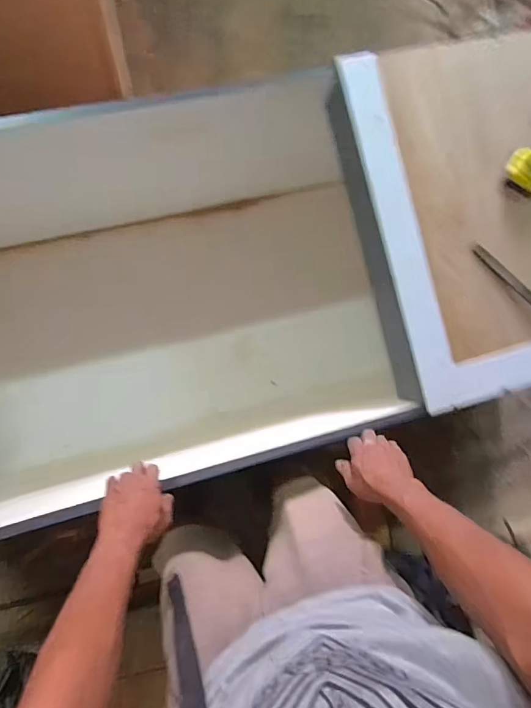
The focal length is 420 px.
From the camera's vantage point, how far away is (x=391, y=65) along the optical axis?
773 millimetres

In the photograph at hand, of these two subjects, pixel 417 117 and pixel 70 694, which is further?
pixel 417 117

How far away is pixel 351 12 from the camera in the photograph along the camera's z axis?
137.3 centimetres

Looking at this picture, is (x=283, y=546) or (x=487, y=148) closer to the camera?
(x=283, y=546)

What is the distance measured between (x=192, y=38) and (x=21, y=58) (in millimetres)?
496

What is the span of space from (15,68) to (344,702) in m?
1.48

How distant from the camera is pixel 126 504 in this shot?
572 millimetres

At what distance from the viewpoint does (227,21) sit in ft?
4.10

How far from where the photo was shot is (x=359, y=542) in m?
0.59

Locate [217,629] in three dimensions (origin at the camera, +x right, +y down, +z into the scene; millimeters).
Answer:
(-62, 359, 554)

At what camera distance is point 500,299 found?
77.1 cm

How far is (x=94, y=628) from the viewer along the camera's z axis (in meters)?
0.39

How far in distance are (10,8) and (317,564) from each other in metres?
1.39

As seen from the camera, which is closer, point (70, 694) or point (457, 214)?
point (70, 694)

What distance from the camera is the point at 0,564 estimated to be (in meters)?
1.27

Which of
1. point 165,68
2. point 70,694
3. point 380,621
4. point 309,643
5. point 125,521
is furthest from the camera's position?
point 165,68

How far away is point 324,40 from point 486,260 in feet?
3.07

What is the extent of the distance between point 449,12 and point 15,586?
232.1cm

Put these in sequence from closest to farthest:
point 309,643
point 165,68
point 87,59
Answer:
point 309,643
point 87,59
point 165,68

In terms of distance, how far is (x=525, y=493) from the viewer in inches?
57.74

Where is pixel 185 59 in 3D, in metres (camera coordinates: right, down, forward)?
(-0.245, -0.904, 1.247)

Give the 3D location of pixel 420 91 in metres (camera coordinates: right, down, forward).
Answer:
(0.292, -0.495, 0.773)

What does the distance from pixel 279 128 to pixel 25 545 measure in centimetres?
137.2
